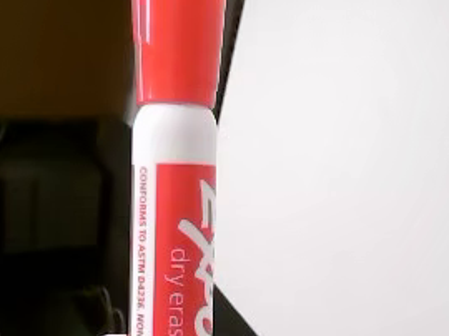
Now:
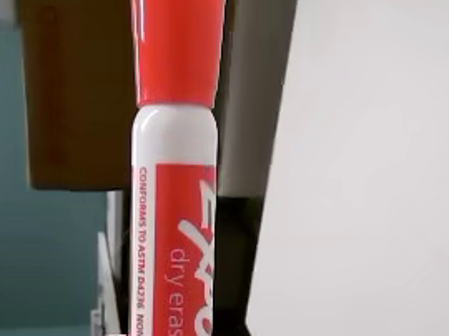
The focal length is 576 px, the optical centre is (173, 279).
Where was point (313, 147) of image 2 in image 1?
[283, 74]
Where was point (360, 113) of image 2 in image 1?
[349, 42]
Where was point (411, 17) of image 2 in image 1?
out of view
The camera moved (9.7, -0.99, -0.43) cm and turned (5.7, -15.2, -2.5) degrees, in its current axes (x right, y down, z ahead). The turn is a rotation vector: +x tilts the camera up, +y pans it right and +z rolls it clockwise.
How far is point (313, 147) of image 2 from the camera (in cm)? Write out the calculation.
Match in image 1: (283, 74)
Lens distortion: small
Without the rotation = (283, 74) rotated by (-5.7, 15.2, 2.5) degrees = (456, 130)
Shift in x = 456 - 313 = 143 px
Pixels from centre = 456 - 173 = 283 px
Depth = (focal length · move right - pixels from centre · move ahead) / shift = (576 · 9.7 - 283 · (-0.43)) / 143 = (5587.2 - (-121.69)) / 143 = 5708.89 / 143 = 39.9 cm
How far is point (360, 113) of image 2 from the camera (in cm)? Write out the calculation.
Match in image 1: (349, 42)
Lens distortion: small
Without the rotation = (349, 42) rotated by (-5.7, 15.2, 2.5) degrees = (535, 93)
Shift in x = 535 - 360 = 175 px
Pixels from centre = 535 - 173 = 362 px
Depth = (focal length · move right - pixels from centre · move ahead) / shift = (576 · 9.7 - 362 · (-0.43)) / 175 = (5587.2 - (-155.66)) / 175 = 5742.86 / 175 = 32.8 cm
